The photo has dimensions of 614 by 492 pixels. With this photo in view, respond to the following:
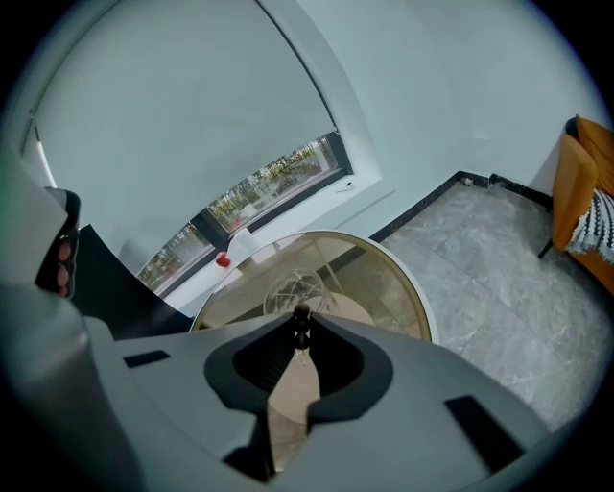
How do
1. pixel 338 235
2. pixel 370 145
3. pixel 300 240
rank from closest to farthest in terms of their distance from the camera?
pixel 338 235 → pixel 300 240 → pixel 370 145

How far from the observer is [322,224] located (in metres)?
0.65

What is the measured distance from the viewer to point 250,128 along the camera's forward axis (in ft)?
1.75

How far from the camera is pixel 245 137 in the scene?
1.789 ft

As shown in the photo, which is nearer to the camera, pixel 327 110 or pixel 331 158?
pixel 327 110

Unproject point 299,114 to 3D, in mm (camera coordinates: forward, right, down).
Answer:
(564, -31, -627)

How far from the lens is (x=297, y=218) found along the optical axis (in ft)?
2.35

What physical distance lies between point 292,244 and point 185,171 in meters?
0.62

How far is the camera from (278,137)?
0.59 m

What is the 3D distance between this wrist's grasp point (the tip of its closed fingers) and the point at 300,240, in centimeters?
37.2

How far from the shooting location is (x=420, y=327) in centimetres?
15.7

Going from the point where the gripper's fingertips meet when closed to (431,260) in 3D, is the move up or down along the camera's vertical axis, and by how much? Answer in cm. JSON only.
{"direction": "down", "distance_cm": 3.2}

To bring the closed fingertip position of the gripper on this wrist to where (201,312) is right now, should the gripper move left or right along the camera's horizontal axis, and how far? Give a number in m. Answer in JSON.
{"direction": "left", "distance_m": 0.343}

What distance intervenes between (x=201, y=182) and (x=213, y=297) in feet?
1.73

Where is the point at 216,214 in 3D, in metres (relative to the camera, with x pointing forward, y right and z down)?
(0.875, -0.605, -0.199)

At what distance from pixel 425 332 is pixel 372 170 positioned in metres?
0.74

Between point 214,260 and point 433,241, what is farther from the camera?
point 214,260

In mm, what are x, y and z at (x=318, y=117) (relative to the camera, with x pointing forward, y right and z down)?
(594, 64, -639)

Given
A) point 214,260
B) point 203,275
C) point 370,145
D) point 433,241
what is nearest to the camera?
point 370,145

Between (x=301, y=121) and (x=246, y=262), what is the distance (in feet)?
2.30

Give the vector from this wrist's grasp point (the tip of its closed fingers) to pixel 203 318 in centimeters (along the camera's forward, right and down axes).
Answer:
(28.4, -33.2, 19.3)

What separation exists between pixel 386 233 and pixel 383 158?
0.44 metres

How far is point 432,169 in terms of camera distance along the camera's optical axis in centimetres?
69.8

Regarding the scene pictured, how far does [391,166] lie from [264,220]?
0.77m

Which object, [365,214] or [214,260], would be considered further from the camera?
[214,260]

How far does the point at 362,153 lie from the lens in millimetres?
643

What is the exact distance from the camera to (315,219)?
629mm
